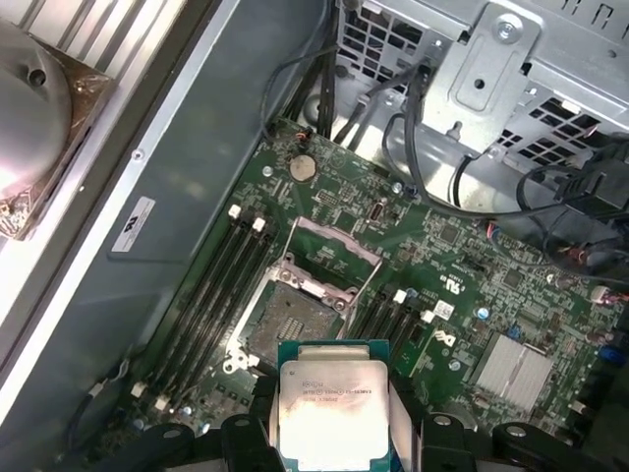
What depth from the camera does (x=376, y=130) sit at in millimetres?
318

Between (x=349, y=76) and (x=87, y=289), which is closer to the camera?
(x=87, y=289)

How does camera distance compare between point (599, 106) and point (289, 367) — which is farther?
point (599, 106)

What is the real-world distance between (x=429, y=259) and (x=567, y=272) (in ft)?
0.334

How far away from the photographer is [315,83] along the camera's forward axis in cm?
32.3

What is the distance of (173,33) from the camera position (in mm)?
156

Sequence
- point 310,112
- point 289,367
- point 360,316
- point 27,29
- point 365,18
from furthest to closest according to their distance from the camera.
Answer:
point 27,29 > point 310,112 > point 360,316 > point 365,18 > point 289,367

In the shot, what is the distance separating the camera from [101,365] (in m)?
0.248

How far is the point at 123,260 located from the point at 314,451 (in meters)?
0.131

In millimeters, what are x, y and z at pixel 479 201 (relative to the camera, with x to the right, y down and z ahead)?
(134, -32, 312)

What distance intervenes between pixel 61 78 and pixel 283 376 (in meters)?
0.317

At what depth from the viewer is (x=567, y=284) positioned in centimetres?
29.2

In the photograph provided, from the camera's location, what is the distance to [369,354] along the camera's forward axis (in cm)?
16.3

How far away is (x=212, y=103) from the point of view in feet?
0.638

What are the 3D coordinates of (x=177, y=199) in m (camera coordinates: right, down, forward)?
(-0.077, -0.024, 0.223)

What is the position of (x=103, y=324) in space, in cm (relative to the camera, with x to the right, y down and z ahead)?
(-11.7, 4.7, 21.8)

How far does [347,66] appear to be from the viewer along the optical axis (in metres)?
0.314

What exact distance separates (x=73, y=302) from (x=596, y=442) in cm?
33.8

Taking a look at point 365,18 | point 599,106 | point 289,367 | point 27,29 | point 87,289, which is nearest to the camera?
point 289,367

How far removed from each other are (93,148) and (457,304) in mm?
326

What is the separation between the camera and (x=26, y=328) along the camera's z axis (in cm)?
15.1

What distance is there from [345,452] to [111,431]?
0.225m

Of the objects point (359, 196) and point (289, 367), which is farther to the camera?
point (359, 196)
